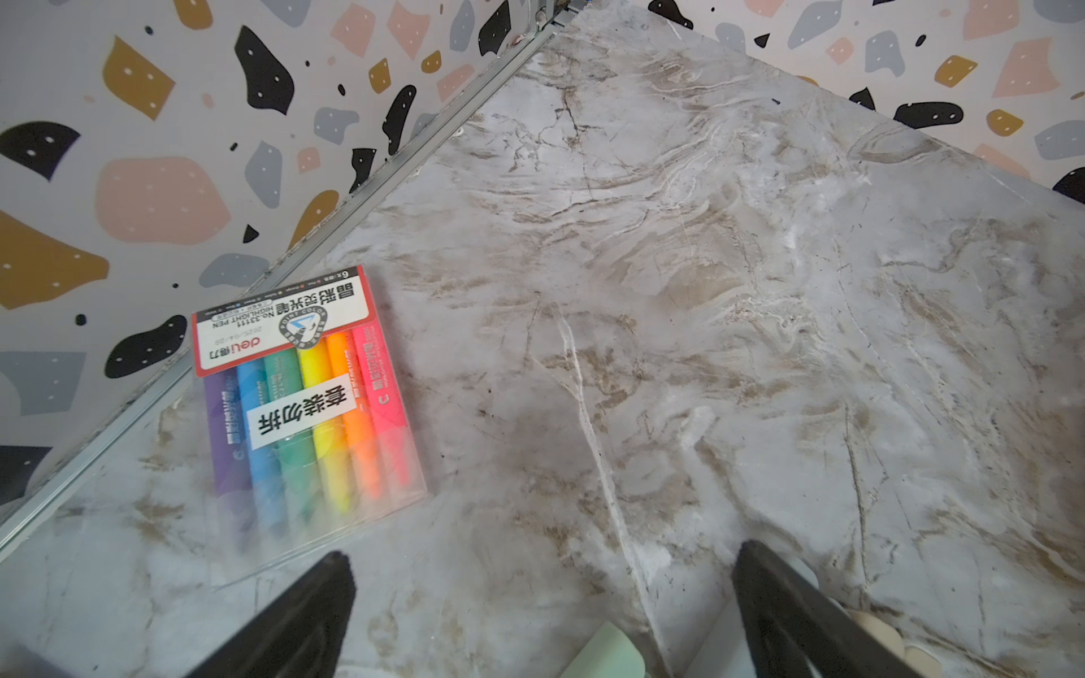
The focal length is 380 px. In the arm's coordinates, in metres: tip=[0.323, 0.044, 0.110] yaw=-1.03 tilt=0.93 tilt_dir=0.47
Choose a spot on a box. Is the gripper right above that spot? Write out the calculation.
Box: at (311, 441)
Going straight down, the gripper lands at: (517, 561)
Gap right in the picture ≈ -0.104 m
Gap up in the picture ≈ 0.050 m
Picture right, in the arm's axes = (cos(yaw), sin(yaw)) = (cos(-1.03), sin(-1.03)) = (0.515, -0.857)
Picture up, in the arm's axes = (-sin(yaw), cos(yaw)) = (0.857, 0.515)
Move = gap right · picture right + gap up · picture up = -0.104 · (0.515, -0.857) + 0.050 · (0.857, 0.515) = (-0.011, 0.115) m
Target = tip + move = (0.323, 0.044) + (-0.011, 0.115) = (0.312, 0.159) m
Length of the move = √((-0.011)² + 0.115²) = 0.116 m
Lined up (within 0.02 m)? 0.116 ≥ 0.02, so no
